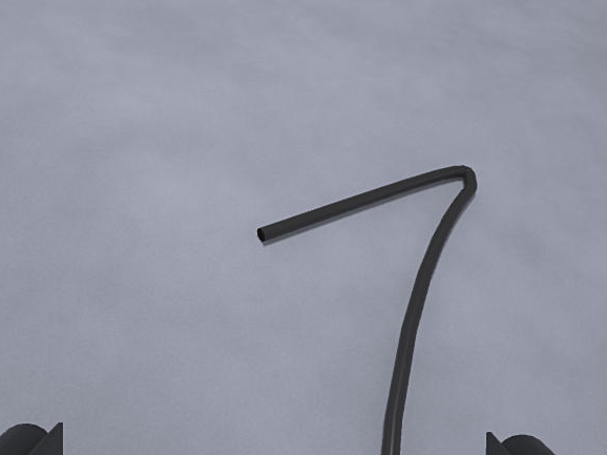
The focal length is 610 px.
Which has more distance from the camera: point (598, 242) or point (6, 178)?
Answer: Point (598, 242)
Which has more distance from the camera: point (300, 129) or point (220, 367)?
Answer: Point (300, 129)
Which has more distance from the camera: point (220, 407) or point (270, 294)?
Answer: Point (270, 294)
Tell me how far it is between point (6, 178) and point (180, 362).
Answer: 0.090 m
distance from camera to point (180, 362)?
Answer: 0.178 m
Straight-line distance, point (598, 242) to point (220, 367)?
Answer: 0.171 m
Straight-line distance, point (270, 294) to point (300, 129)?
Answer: 0.087 m
